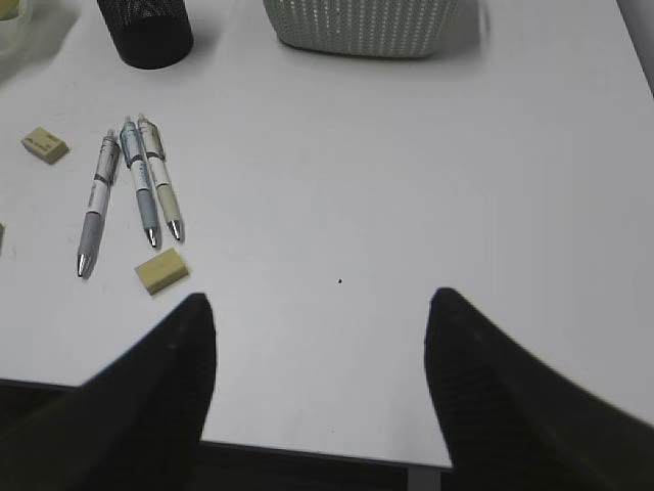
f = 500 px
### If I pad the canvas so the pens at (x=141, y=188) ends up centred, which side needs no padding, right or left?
Right.

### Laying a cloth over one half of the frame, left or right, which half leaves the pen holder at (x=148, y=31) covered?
Left.

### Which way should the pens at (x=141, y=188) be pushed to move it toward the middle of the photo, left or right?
Right.

